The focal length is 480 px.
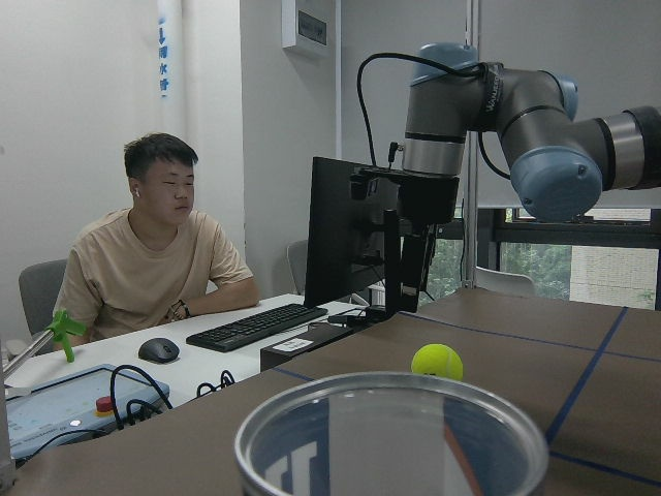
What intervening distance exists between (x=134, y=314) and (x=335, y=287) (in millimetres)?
653

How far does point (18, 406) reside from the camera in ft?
2.580

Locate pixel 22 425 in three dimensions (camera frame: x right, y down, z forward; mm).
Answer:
(-470, 267, 726)

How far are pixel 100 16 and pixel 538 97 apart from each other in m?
2.523

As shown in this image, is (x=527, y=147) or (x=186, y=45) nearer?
(x=527, y=147)

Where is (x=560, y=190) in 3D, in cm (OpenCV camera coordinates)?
(21.9, -5.7, 45.6)

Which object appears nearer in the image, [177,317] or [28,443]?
[28,443]

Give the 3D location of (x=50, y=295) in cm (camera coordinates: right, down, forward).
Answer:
(-101.2, 16.2, 172.6)

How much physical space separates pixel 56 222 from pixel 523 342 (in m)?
2.189

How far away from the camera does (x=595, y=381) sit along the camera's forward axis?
69.6 cm

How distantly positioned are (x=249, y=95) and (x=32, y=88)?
97.6 centimetres

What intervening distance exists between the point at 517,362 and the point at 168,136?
102.3cm

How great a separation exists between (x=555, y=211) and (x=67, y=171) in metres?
2.388

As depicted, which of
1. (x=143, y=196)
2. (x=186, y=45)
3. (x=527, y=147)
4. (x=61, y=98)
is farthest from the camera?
(x=186, y=45)

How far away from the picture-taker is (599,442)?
1.725 feet

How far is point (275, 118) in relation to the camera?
252.2cm

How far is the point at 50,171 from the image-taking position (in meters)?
2.247

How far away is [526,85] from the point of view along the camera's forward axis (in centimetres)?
52.9

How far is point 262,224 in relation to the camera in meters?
2.474

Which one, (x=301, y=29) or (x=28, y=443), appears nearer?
(x=28, y=443)

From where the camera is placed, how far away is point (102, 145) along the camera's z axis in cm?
242.8

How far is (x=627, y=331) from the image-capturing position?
944 mm

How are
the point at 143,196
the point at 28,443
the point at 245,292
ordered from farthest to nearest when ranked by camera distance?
the point at 245,292 > the point at 143,196 > the point at 28,443
